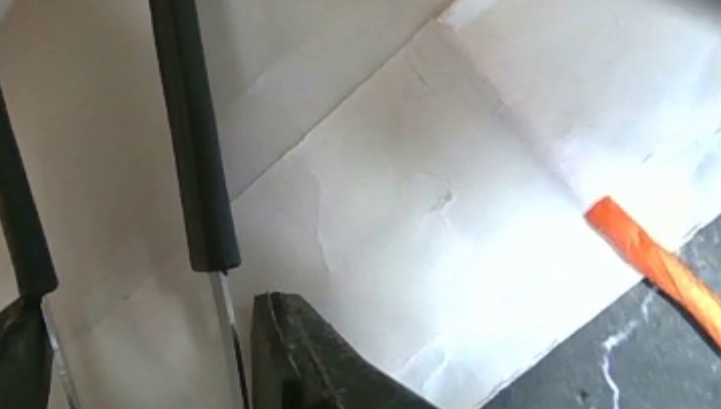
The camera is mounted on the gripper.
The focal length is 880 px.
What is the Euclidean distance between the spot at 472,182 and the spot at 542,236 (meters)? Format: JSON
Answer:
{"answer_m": 0.014}
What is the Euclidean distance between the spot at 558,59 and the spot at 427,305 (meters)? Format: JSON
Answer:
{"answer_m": 0.046}
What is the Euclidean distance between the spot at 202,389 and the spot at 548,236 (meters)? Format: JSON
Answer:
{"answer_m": 0.064}
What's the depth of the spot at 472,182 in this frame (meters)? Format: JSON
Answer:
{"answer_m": 0.151}
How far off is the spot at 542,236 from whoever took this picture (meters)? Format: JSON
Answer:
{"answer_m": 0.150}
